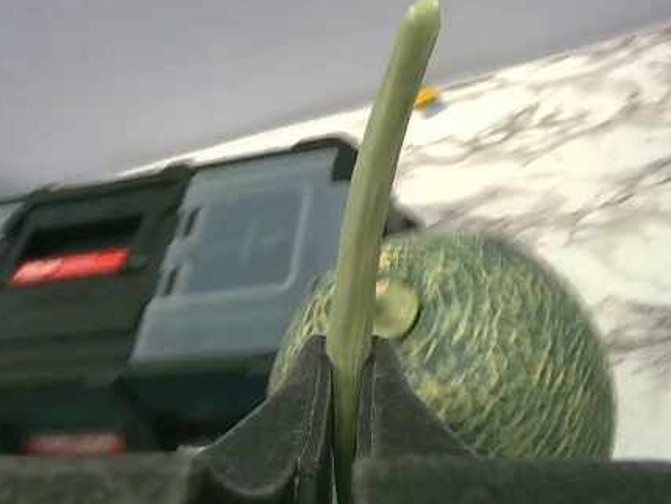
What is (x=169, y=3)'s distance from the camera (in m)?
0.668

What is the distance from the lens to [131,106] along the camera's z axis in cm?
77.0

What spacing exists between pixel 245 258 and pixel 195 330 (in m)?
0.050

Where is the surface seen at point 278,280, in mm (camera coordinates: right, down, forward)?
(-31, 16, 338)

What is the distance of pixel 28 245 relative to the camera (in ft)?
1.458

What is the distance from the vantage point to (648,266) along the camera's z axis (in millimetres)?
494

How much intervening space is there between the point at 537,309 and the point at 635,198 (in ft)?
1.415

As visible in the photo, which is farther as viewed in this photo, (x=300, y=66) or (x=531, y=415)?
(x=300, y=66)

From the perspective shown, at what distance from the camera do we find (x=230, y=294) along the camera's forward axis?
34.5cm

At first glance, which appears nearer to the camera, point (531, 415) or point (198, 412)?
point (531, 415)

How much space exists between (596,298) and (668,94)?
0.855 feet

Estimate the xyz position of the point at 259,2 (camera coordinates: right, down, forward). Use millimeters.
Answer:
(-80, -266, 667)

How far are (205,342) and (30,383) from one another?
0.371 feet

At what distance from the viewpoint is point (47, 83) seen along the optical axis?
2.435ft

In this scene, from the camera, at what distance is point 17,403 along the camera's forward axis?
378 mm

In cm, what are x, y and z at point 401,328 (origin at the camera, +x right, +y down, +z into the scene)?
(1.9, 2.2, 17.4)

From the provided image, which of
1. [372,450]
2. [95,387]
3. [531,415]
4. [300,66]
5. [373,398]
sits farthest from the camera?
[300,66]

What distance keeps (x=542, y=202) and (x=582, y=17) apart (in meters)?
0.253

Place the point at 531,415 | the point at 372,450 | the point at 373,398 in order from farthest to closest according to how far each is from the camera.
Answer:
the point at 531,415 > the point at 373,398 > the point at 372,450

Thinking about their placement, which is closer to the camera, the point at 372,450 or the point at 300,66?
the point at 372,450

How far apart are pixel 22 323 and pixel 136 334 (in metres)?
0.089

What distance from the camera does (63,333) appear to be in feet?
1.216

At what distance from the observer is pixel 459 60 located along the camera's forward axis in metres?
0.718
